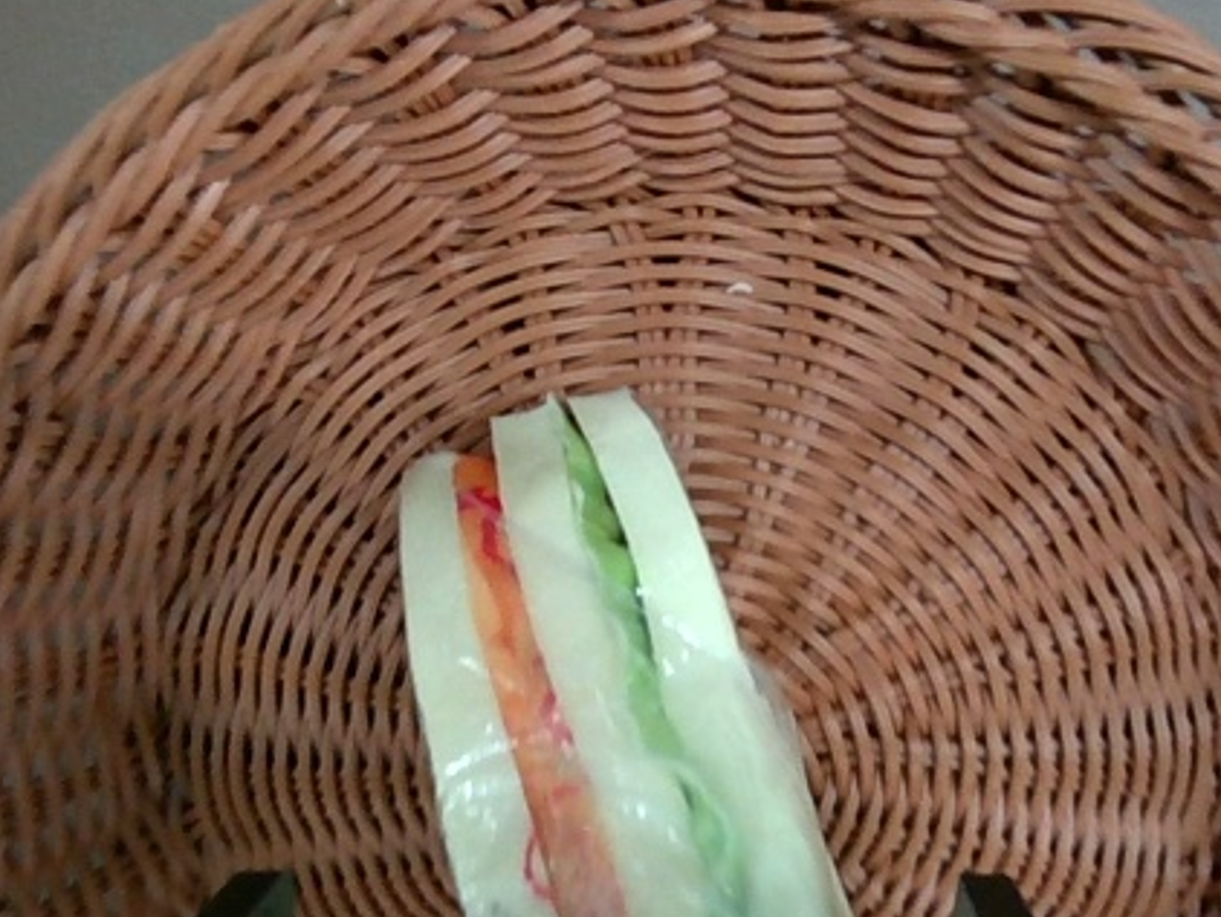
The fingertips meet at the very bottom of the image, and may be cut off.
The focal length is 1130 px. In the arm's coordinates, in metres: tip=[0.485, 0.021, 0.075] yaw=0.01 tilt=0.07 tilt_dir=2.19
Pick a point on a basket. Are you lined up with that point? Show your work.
Basket: at (1118, 481)
Where the gripper would land: (633, 892)
Error right in the image ≈ 0.088 m
Error up in the image ≈ 0.055 m
Image right, in the arm's axes = (cos(yaw), sin(yaw)) = (cos(0.01), sin(0.01)) = (1.000, 0.010)
Image up, in the arm's axes = (-sin(yaw), cos(yaw)) = (-0.010, 1.000)
Move = error right × image right + error up × image up = 0.088 × (1.000, 0.010) + 0.055 × (-0.010, 1.000) = (0.087, 0.056) m
Goal = tip + move = (0.485, 0.021) + (0.087, 0.056) = (0.572, 0.077) m
Length of the move = √(0.087² + 0.056²) = 0.103 m
Lined up (within 0.02 m)? 0.103 ≥ 0.02, so no
